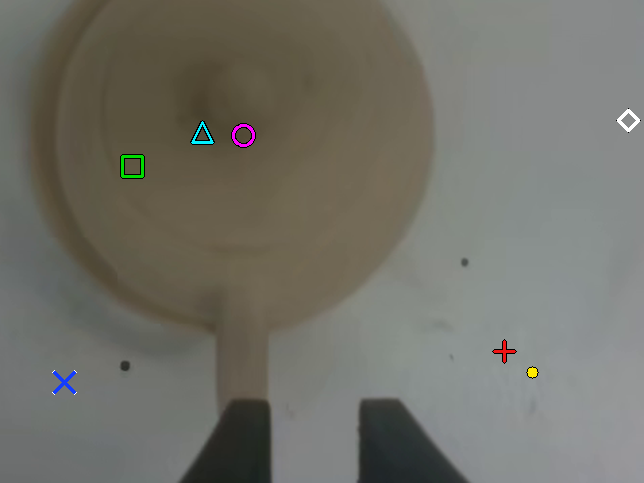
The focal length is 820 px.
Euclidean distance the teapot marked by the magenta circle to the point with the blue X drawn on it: 8.6 cm
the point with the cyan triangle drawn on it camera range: 20.9 cm
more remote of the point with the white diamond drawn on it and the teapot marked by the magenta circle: The point with the white diamond drawn on it
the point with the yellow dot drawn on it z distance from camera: 25.4 cm
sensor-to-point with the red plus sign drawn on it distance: 25.2 cm
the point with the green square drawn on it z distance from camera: 21.0 cm
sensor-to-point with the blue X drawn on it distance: 22.8 cm
